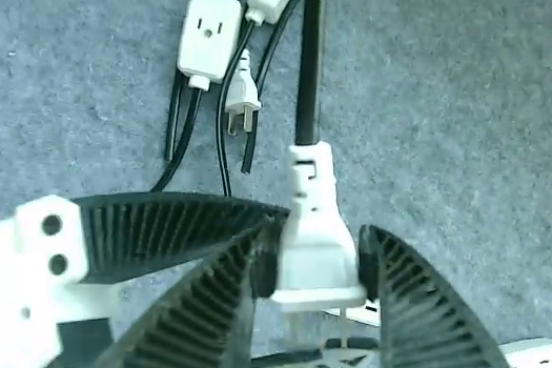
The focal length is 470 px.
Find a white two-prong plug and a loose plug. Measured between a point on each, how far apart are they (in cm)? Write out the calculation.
White two-prong plug: pixel (314, 248), depth ~ 11.9 cm
Loose plug: pixel (244, 105), depth ~ 28.5 cm
Difference across the image ~ 7.1 cm
Depth difference = 28.5 - 11.9 = 16.6 cm
Distance = sqrt(difference across the image**2 + depth difference**2) = sqrt(7.1**2 + 16.6**2) = 18.1 cm
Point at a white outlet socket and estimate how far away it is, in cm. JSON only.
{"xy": [208, 31], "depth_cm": 28.4}
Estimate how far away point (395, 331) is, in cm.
9.1
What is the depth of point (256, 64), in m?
0.305
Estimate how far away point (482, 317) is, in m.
0.299
